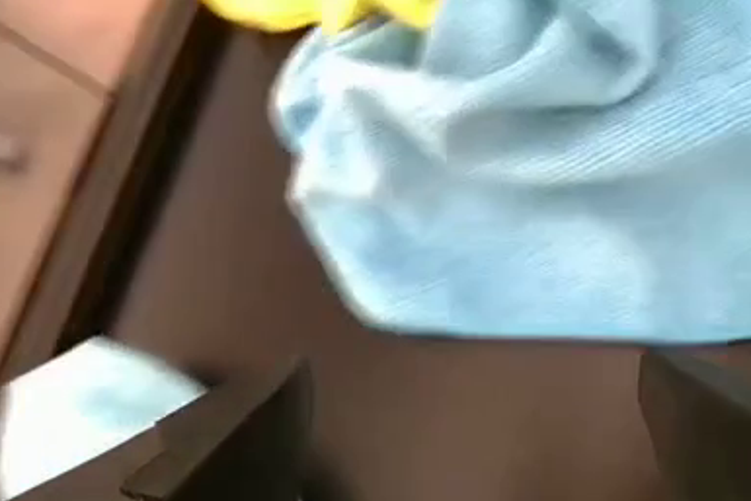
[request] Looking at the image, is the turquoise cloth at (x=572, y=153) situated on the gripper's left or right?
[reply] Right, I think.
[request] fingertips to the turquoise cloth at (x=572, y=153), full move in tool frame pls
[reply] Move the gripper 3.9 cm right, 2.3 cm up and 10.9 cm forward.
